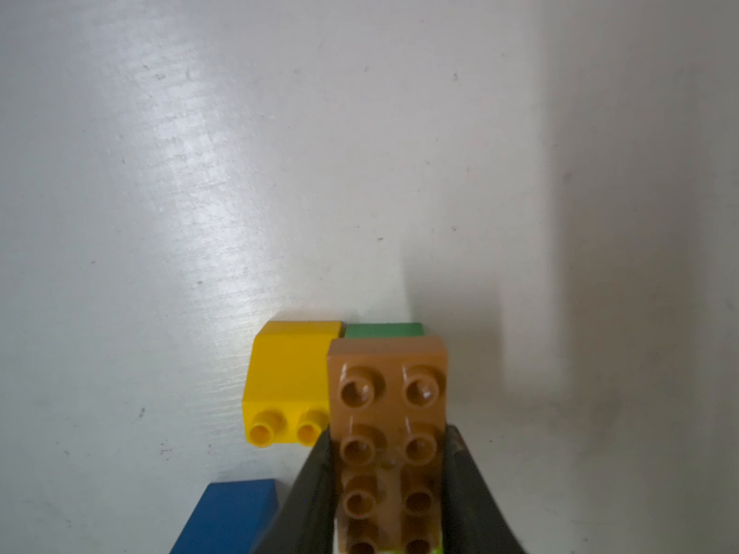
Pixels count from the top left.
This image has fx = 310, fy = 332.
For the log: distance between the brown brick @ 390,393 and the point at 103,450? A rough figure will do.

148 mm

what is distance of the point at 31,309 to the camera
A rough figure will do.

128 mm

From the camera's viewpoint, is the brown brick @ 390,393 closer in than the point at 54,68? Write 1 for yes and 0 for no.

1

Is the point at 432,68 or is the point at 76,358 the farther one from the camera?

the point at 76,358

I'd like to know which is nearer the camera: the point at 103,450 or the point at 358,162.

the point at 358,162

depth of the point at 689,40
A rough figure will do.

107 mm

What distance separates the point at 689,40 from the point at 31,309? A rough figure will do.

267 mm

